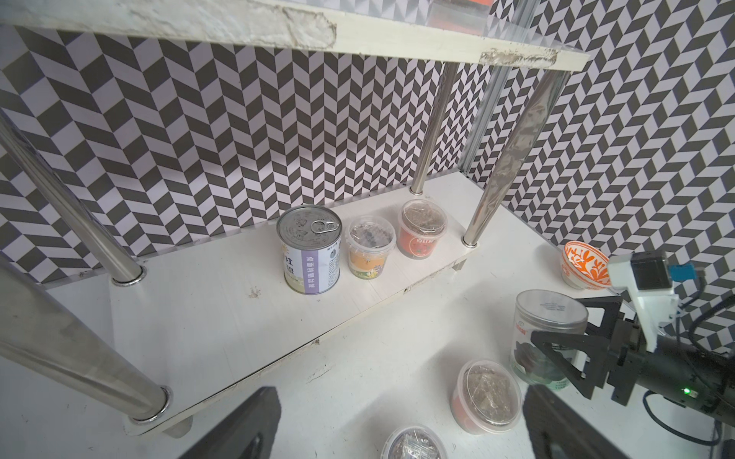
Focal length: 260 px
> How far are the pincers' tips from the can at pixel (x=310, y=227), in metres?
About 0.242 m.
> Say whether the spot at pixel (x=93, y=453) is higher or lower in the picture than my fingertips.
Lower.
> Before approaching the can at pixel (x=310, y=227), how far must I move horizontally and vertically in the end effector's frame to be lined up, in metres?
0.094 m to the left, 0.032 m down.
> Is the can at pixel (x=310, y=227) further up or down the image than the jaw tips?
Up.
